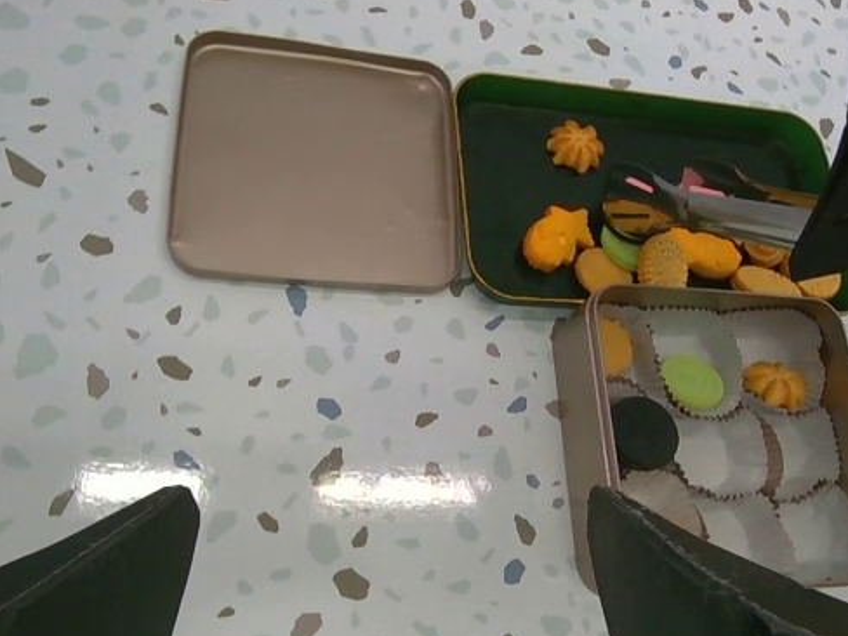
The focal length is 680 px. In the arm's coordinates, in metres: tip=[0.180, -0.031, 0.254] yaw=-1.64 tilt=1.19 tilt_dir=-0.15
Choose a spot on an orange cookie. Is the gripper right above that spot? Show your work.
Orange cookie: at (756, 280)
Going straight down, the gripper lands at: (314, 574)
Error right in the picture ≈ 0.301 m
Error up in the picture ≈ 0.206 m
Picture right, in the arm's axes = (cos(yaw), sin(yaw)) = (cos(-1.64), sin(-1.64)) = (-0.069, -0.998)
Picture up, in the arm's axes = (-sin(yaw), cos(yaw)) = (0.998, -0.069)
Move = error right × picture right + error up × picture up = 0.301 × (-0.069, -0.998) + 0.206 × (0.998, -0.069) = (0.185, -0.315) m
New position = tip + move = (0.180, -0.031) + (0.185, -0.315) = (0.365, -0.346) m
Distance to move = √(0.185² + (-0.315)²) = 0.365 m
Lined up (within 0.02 m)? 0.365 ≥ 0.02, so no
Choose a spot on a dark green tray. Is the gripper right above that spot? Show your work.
Dark green tray: at (510, 115)
Going straight down, the gripper lands at: (314, 574)
Error right in the picture ≈ 0.127 m
Error up in the picture ≈ 0.335 m
Picture right, in the arm's axes = (cos(yaw), sin(yaw)) = (cos(-1.64), sin(-1.64)) = (-0.069, -0.998)
Picture up, in the arm's axes = (-sin(yaw), cos(yaw)) = (0.998, -0.069)
Move = error right × picture right + error up × picture up = 0.127 × (-0.069, -0.998) + 0.335 × (0.998, -0.069) = (0.326, -0.150) m
New position = tip + move = (0.180, -0.031) + (0.326, -0.150) = (0.506, -0.181) m
Distance to move = √(0.326² + (-0.150)²) = 0.359 m
Lined up (within 0.02 m)? 0.359 ≥ 0.02, so no
